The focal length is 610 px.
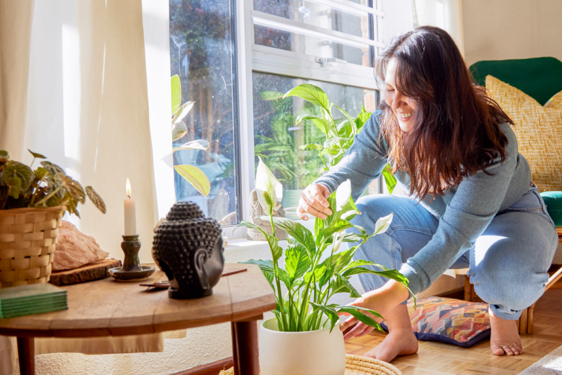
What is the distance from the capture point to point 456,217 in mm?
1566

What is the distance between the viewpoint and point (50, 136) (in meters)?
1.24

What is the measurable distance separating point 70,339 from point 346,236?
66 centimetres

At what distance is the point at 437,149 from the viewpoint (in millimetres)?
1617

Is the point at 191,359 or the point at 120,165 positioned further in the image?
the point at 191,359

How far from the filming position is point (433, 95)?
1604 mm

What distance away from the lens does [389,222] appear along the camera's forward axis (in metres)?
1.34

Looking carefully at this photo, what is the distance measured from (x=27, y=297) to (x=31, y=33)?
0.68 meters

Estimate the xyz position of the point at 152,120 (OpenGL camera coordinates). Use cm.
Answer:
(-30, 16, -142)

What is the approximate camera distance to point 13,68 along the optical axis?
1.15 m

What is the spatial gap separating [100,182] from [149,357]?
50 centimetres

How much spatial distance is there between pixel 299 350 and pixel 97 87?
0.72 meters

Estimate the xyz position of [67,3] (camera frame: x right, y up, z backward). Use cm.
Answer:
(-45, 39, -128)

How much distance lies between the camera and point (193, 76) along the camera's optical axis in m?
1.93

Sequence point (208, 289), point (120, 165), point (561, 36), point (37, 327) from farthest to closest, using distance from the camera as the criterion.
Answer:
point (561, 36), point (120, 165), point (208, 289), point (37, 327)

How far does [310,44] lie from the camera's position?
2399mm

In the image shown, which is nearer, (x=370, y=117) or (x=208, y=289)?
(x=208, y=289)

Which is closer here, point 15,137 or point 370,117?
point 15,137

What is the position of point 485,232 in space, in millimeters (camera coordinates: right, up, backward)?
(590, -132, -1811)

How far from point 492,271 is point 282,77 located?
1.00m

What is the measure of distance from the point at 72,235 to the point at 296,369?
579 mm

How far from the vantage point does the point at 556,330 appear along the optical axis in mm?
2136

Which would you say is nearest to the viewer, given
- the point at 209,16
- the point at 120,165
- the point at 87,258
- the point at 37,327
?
the point at 37,327
